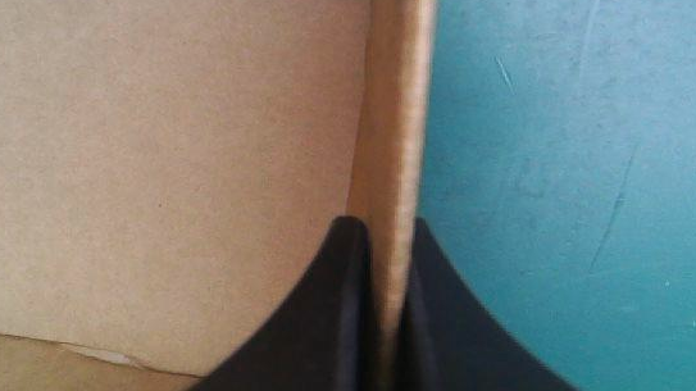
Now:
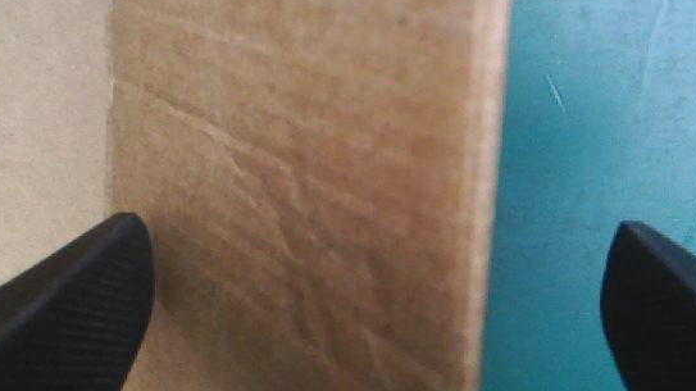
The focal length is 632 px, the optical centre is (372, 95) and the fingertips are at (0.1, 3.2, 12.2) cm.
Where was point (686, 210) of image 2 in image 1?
[616, 178]
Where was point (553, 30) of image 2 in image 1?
[503, 16]
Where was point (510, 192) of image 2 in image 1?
[463, 164]
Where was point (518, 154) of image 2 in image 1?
[470, 128]
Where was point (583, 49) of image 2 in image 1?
[529, 34]
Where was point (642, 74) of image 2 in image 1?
[579, 57]
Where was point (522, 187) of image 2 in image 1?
[474, 159]
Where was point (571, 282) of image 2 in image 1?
[516, 245]
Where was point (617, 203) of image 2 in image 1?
[556, 172]
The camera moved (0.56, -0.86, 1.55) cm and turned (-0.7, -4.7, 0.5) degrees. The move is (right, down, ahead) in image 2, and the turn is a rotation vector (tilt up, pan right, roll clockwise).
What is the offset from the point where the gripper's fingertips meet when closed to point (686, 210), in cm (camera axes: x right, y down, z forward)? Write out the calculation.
In image 1: (616, 178)
Lens distortion: small
Corrected for the turn = (616, 178) rotated by (0.7, 4.7, -0.5) degrees = (678, 171)
Disparity in y = 171 - 210 = -39 px
Pixels from centre = 171 - 95 = 76 px
Depth = (focal length * move down - pixels from centre * move ahead) / disparity = (632 * (-0.86) - 76 * 1.55) / (-39) = (-543.52 - 117.8) / (-39) = -661.32 / (-39) = 17.0 cm
Right of the camera = (x - centre x) * depth / focal length = (686 - 372) * 17.0 / 632 = 8.4 cm
Down from the camera = (y - centre y) * depth / focal length = (210 - 95) * 17.0 / 632 = 3.1 cm
From the fingertips = (right, down, depth) - fingertips = (8.4, 3.1, 17.0) - (0.1, 3.2, 12.2) = (8.3, -0.1, 4.8) cm
Is that point where the fingertips would close? no
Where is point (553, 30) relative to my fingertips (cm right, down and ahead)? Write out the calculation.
In image 1: (503, 16)
Lens distortion: small
Corrected for the turn = (503, 16) rotated by (0.7, 4.7, -0.5) degrees = (558, 5)
Disparity in y = 5 - 30 = -25 px
Pixels from centre = 5 - 95 = -90 px
Depth = (focal length * move down - pixels from centre * move ahead) / disparity = (632 * (-0.86) - (-90) * 1.55) / (-25) = (-543.52 - (-139.5)) / (-25) = -404.02 / (-25) = 16.2 cm
Right of the camera = (x - centre x) * depth / focal length = (553 - 372) * 16.2 / 632 = 4.6 cm
Down from the camera = (y - centre y) * depth / focal length = (30 - 95) * 16.2 / 632 = -1.7 cm
From the fingertips = (right, down, depth) - fingertips = (4.6, -1.7, 16.2) - (0.1, 3.2, 12.2) = (4.5, -4.9, 4.0) cm
Is that point where the fingertips would close? no
